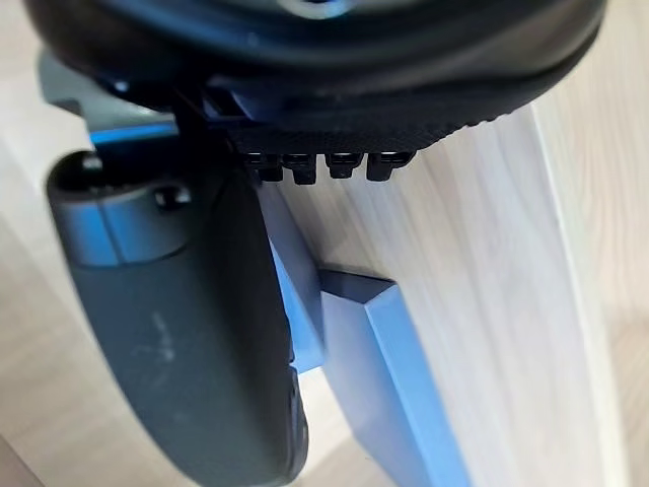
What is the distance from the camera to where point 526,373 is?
0.534ft

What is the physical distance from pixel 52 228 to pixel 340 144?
0.350m

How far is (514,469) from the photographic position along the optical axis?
8.11 inches

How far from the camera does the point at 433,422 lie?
24.6 cm

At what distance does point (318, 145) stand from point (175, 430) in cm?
7.4

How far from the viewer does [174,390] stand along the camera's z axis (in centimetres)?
6.1

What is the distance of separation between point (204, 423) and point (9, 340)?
1.189 feet

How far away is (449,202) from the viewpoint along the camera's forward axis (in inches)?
5.85

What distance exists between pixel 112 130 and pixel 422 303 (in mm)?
192

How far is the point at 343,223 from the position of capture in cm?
23.8

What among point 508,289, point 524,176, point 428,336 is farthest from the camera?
point 428,336

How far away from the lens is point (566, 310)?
0.129 metres

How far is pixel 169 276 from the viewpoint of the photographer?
0.163 feet

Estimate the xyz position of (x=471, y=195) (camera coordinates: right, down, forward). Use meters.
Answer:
(0.064, -0.024, 0.138)

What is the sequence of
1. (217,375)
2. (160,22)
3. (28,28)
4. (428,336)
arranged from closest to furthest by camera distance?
(160,22)
(217,375)
(428,336)
(28,28)

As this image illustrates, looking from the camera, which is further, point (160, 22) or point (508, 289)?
point (508, 289)

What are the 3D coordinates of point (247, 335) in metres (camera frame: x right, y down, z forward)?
(-0.017, 0.018, 0.064)

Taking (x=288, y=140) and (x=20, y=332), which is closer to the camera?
(x=288, y=140)

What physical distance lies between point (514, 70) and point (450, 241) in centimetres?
11.9

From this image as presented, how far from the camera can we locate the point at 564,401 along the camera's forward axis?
15.1 cm

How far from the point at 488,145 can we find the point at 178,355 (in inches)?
4.97

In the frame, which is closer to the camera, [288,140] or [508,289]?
[288,140]

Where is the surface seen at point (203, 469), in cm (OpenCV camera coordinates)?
(-3.2, 5.6, 7.7)
